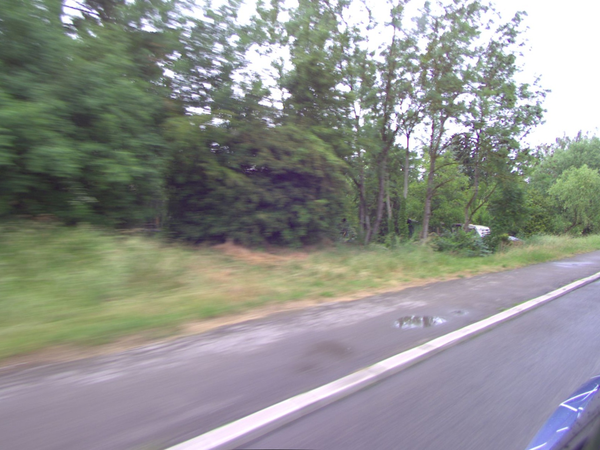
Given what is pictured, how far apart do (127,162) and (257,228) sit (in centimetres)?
370

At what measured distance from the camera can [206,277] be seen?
674cm

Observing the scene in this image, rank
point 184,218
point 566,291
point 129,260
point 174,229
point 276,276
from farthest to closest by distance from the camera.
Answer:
point 184,218 > point 174,229 > point 566,291 > point 276,276 > point 129,260

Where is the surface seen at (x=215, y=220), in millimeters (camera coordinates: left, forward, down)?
(2390, 10408, -133)

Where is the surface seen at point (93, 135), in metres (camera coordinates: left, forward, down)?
(4.61, 8.01, -1.93)

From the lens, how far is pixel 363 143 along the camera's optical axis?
11.7 m

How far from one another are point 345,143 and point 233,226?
4.41 meters

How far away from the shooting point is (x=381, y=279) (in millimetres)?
7924

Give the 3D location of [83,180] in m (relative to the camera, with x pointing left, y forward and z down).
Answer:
(4.76, 7.85, -0.95)

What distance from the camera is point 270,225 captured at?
32.5 feet

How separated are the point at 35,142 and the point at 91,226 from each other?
6.91 ft

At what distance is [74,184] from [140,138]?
1.86 meters

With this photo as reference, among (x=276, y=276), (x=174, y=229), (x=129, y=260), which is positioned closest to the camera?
(x=129, y=260)

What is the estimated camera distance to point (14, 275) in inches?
207

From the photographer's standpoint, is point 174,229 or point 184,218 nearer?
point 174,229

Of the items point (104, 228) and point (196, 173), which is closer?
point (104, 228)

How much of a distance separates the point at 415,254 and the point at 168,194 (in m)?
7.56

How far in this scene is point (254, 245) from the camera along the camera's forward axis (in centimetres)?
1020

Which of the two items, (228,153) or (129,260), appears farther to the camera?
(228,153)

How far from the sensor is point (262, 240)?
1026cm

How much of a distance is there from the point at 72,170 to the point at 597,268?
50.7ft

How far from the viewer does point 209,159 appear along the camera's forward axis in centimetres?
981

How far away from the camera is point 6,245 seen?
249 inches
